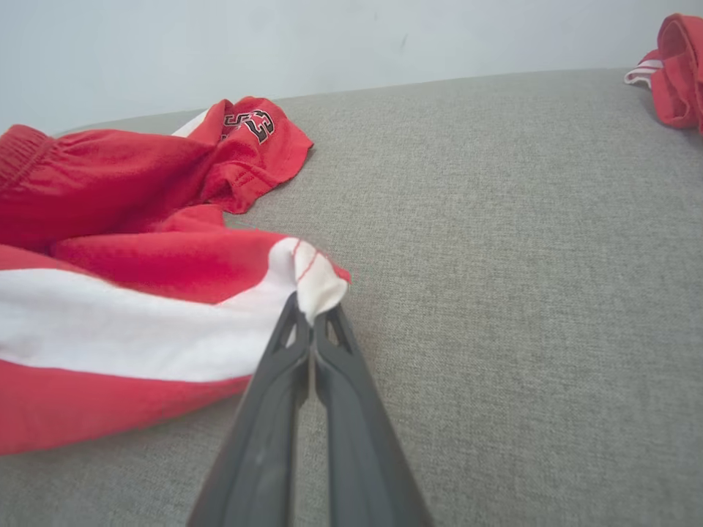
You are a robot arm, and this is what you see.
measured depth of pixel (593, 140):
23 centimeters.
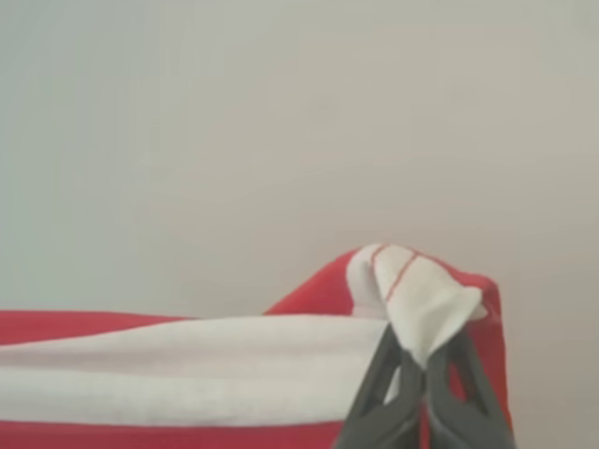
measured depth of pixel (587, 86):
26 centimeters.
